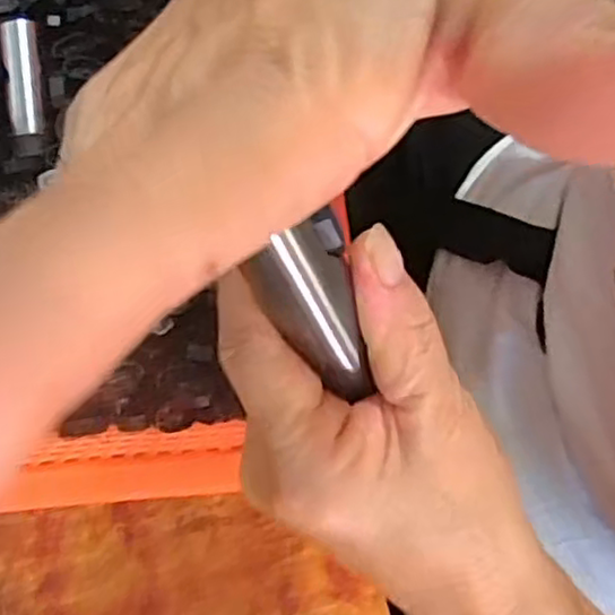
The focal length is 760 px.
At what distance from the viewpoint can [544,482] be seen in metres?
0.401

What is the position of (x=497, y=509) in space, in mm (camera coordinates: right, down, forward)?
(52, 54, 227)

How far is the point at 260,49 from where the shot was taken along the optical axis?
107 millimetres

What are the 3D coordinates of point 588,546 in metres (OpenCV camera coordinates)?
(0.131, 0.109, 0.394)

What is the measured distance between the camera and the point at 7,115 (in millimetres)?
368

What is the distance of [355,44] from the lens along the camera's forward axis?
0.356 feet

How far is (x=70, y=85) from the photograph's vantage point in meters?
0.379

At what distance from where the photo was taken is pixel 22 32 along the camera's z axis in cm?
36.9

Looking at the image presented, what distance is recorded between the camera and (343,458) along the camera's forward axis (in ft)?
0.691

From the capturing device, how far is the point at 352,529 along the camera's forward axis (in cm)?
21.3

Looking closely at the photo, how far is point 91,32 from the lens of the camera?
1.245 ft
